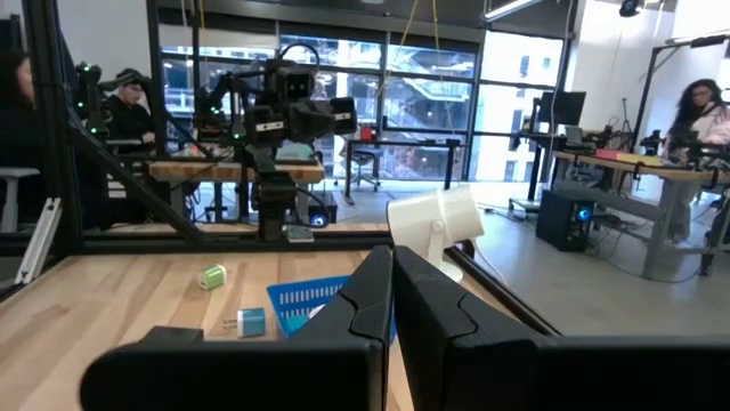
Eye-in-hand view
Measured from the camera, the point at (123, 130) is 212 cm away.
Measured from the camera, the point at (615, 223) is 317 cm away.
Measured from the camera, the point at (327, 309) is 7 cm away.
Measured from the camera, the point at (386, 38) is 419 cm away.
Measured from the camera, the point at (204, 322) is 49 cm away.
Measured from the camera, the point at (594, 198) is 311 cm away.
